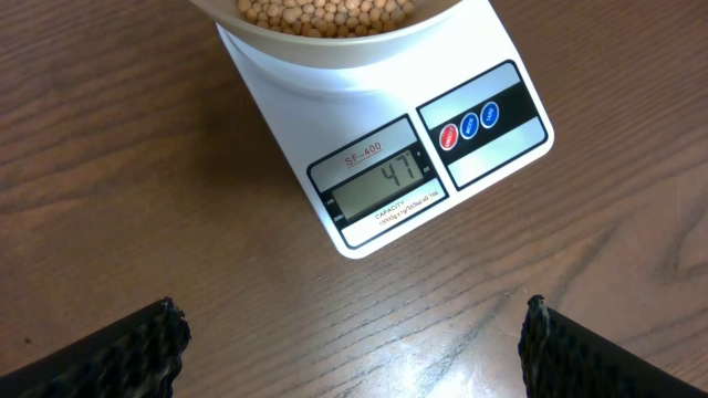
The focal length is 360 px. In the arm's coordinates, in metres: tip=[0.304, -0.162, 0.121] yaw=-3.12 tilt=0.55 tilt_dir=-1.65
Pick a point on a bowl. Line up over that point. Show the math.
Bowl: at (331, 50)
Where the gripper would land: (341, 274)
Gap right in the image ≈ -0.008 m
Gap up in the image ≈ 0.093 m
Image right, in the arm's axes = (cos(yaw), sin(yaw)) = (cos(-3.12), sin(-3.12)) = (-1.000, -0.022)
Image up, in the arm's axes = (-sin(yaw), cos(yaw)) = (0.022, -1.000)
Move = gap right × image right + gap up × image up = -0.008 × (-1.000, -0.022) + 0.093 × (0.022, -1.000) = (0.010, -0.093) m
Target = tip + move = (0.304, -0.162) + (0.010, -0.093) = (0.314, -0.255) m
Length of the move = √(0.010² + (-0.093)²) = 0.094 m
Lined up before the move (within 0.02 m)? 0.094 ≥ 0.02, so no
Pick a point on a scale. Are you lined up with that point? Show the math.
Scale: at (365, 122)
Where the gripper would land: (341, 274)
Gap right in the image ≈ 0.012 m
Gap up in the image ≈ 0.090 m
Image right, in the arm's axes = (cos(yaw), sin(yaw)) = (cos(-3.12), sin(-3.12)) = (-1.000, -0.022)
Image up, in the arm's axes = (-sin(yaw), cos(yaw)) = (0.022, -1.000)
Move = gap right × image right + gap up × image up = 0.012 × (-1.000, -0.022) + 0.090 × (0.022, -1.000) = (-0.010, -0.090) m
Target = tip + move = (0.304, -0.162) + (-0.010, -0.090) = (0.294, -0.252) m
Length of the move = √((-0.010)² + (-0.090)²) = 0.091 m
Lined up (within 0.02 m)? 0.091 ≥ 0.02, so no
